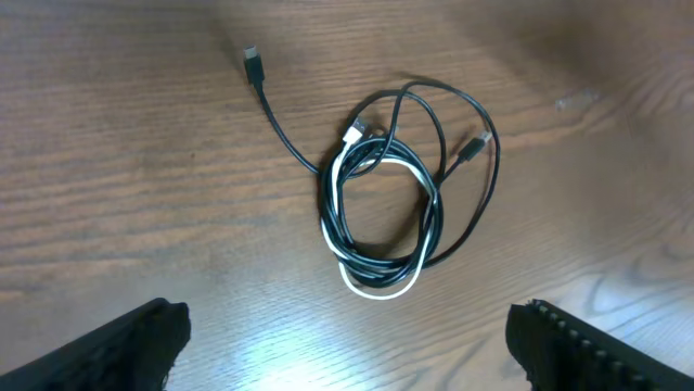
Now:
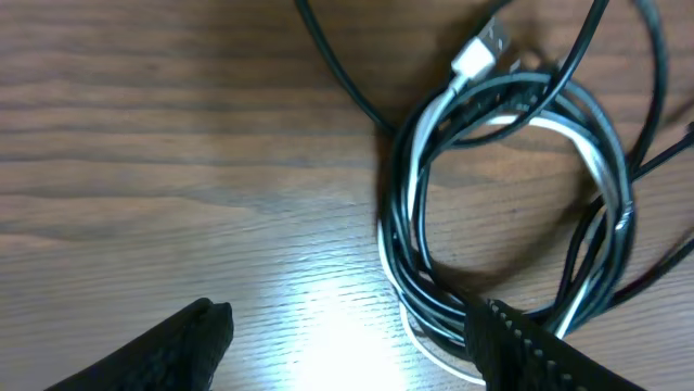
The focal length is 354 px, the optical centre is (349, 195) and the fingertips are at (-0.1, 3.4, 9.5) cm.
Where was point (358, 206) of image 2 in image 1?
[308, 216]
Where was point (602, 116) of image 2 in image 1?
[413, 155]
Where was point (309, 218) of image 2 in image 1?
[284, 226]
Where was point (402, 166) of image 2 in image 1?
[328, 188]
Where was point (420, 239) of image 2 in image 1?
[345, 229]
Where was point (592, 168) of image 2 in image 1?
[420, 180]
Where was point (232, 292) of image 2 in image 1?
[244, 276]
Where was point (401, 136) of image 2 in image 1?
[325, 176]
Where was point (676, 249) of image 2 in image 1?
[475, 216]
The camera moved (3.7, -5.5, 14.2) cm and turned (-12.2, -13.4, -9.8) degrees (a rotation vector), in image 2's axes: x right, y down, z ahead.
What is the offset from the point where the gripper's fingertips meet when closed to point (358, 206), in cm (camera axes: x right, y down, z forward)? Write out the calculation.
Match in image 1: (308, 216)
Lens distortion: small
Corrected for the turn = (308, 216) rotated by (12.2, 13.4, 9.8) degrees = (395, 140)
Parallax in y = 140 - 206 = -66 px
Pixels from centre = 140 - 195 = -55 px
Depth = (focal length · move down - pixels from centre · move ahead) / parallax = (354 · (-5.5) - (-55) · 14.2) / (-66) = (-1947 - (-781)) / (-66) = -1166 / (-66) = 17.7 cm
Right of the camera = (x - centre x) · depth / focal length = (358 - 349) · 17.7 / 354 = 0.4 cm
Down from the camera = (y - centre y) · depth / focal length = (206 - 195) · 17.7 / 354 = 0.5 cm
Offset = (right, down, depth) - fingertips = (0.4, 0.5, 17.7) - (-0.1, 3.4, 9.5) = (0.5, -2.9, 8.2) cm
Between the fingers? no
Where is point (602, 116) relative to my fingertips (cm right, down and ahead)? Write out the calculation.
Match in image 1: (413, 155)
Lens distortion: small
Corrected for the turn = (413, 155) rotated by (12.2, 13.4, 9.8) degrees = (523, 90)
Parallax in x = 523 - 602 = -79 px
Pixels from centre = 523 - 349 = 174 px
Depth = (focal length · move right - pixels from centre · move ahead) / parallax = (354 · 3.7 - 174 · 14.2) / (-79) = (1309.8 - 2470.8) / (-79) = -1161 / (-79) = 14.7 cm
Right of the camera = (x - centre x) · depth / focal length = (602 - 349) · 14.7 / 354 = 10.5 cm
Down from the camera = (y - centre y) · depth / focal length = (116 - 195) · 14.7 / 354 = -3.3 cm
Offset = (right, down, depth) - fingertips = (10.5, -3.3, 14.7) - (-0.1, 3.4, 9.5) = (10.6, -6.7, 5.2) cm
Between the fingers? no
